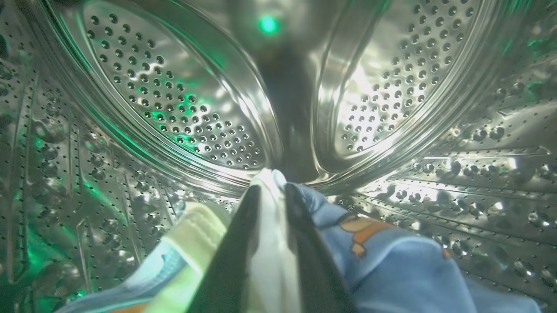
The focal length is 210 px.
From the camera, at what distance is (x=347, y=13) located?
21.7 centimetres

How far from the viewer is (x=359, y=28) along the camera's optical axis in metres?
0.228

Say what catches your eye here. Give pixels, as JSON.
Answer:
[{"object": "washing machine", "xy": [173, 109]}, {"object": "clothes", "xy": [392, 269]}]

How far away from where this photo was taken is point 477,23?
21.3cm

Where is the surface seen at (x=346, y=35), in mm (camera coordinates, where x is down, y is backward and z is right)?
(-149, -232, 75)

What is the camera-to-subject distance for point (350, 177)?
330 millimetres

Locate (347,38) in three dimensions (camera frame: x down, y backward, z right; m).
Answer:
(-0.146, -0.234, 0.077)

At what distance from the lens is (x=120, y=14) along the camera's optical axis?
21.2cm

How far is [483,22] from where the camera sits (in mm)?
209

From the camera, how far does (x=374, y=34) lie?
232mm

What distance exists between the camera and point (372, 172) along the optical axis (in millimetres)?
315
